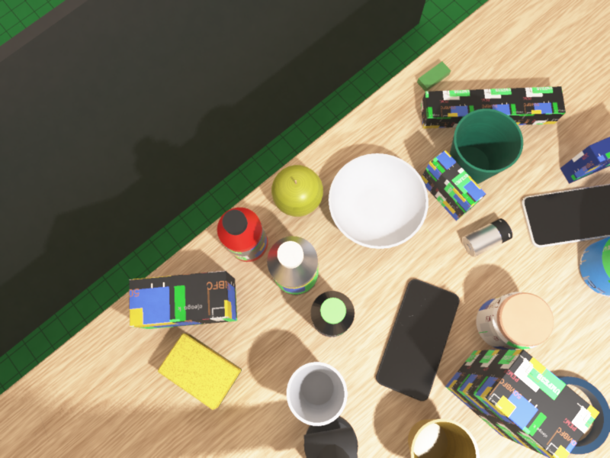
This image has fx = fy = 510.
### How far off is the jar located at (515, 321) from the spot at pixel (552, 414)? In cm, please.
About 13cm

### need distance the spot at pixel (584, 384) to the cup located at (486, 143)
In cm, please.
About 35cm

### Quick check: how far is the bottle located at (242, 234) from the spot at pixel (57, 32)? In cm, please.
About 37cm

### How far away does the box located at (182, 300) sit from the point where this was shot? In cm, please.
About 66cm

